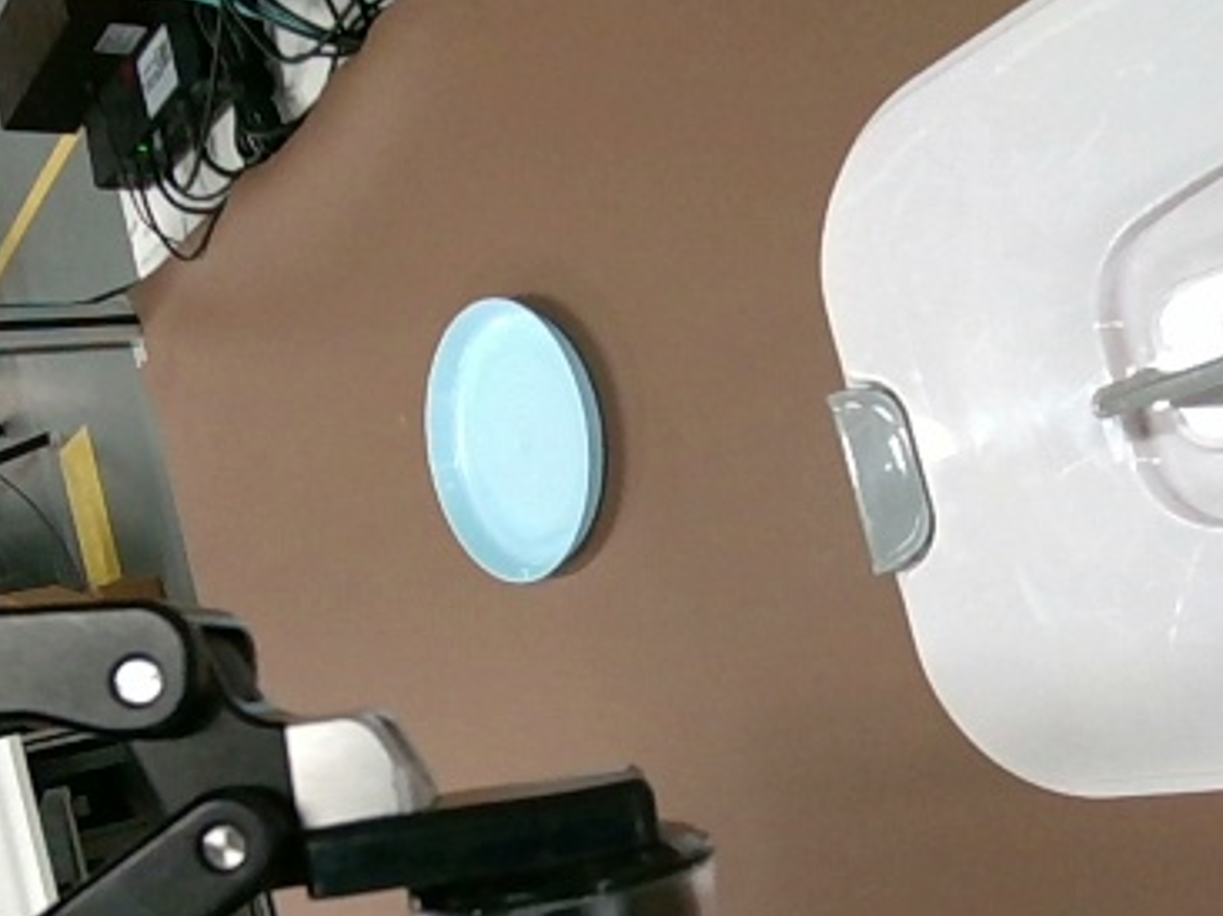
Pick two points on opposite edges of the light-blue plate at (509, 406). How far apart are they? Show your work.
Actual size ≈ 18.2 cm
Edge pixels: (514, 302), (514, 580)
Size in pixels = 580 − 302 = 278 px
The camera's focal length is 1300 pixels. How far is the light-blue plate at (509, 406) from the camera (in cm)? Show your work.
Depth = focal length × actual size / size in pixels = 1300 × 18.2 / 278 = 85.1 cm
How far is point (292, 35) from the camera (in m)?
0.983
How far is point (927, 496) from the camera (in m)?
0.432
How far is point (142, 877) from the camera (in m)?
0.138
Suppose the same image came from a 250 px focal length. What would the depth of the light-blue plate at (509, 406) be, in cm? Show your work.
Depth = focal length × actual size / size in pixels = 250 × 18.2 / 278 = 16.4 cm
